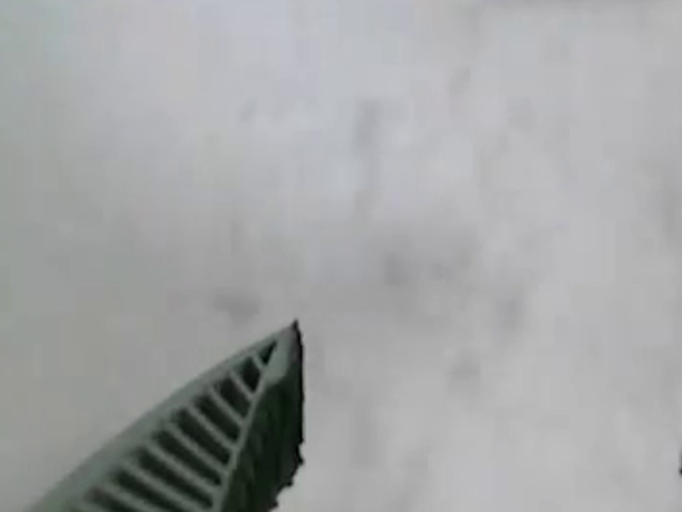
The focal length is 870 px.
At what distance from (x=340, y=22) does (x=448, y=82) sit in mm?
30

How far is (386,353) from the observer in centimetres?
18.8

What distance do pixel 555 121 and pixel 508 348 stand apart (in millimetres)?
51

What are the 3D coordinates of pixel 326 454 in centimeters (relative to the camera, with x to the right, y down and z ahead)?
(-0.3, 4.1, 18.7)

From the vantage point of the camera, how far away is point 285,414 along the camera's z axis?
0.119 m

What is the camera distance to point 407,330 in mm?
188

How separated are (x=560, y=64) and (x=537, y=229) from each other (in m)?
0.038

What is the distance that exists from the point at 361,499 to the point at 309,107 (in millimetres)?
86

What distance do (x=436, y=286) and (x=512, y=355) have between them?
0.070 feet

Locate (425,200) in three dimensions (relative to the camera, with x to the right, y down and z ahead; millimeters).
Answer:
(19, -12, 193)

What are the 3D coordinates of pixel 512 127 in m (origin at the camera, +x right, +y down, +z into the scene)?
(0.038, -0.029, 0.192)

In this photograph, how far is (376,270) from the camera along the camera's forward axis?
192mm

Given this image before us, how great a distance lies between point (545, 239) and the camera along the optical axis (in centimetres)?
18.7

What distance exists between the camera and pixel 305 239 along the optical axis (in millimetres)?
196

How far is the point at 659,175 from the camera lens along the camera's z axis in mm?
185

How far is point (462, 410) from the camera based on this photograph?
18.4cm

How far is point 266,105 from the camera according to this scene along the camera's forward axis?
0.202 m

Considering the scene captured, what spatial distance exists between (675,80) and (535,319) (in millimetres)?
60
